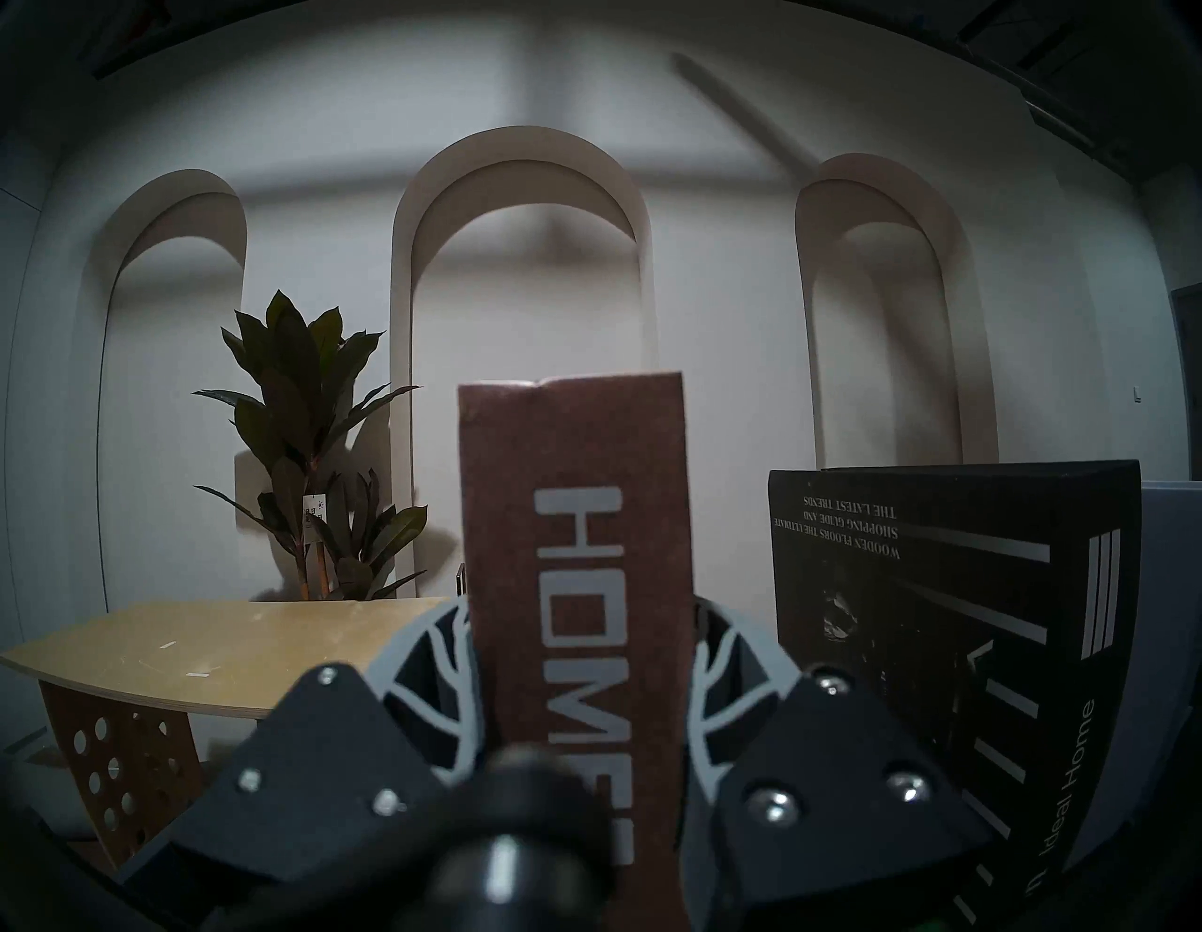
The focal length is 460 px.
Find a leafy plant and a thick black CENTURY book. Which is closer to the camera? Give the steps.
Leafy plant: at (360, 539), depth ≈ 122.8 cm
Thick black CENTURY book: at (970, 594), depth ≈ 11.0 cm
Comparison: 11.0 < 122.8
Answer: thick black CENTURY book
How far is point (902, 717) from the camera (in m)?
0.141
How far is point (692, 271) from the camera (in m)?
1.391
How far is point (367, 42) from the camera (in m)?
1.327
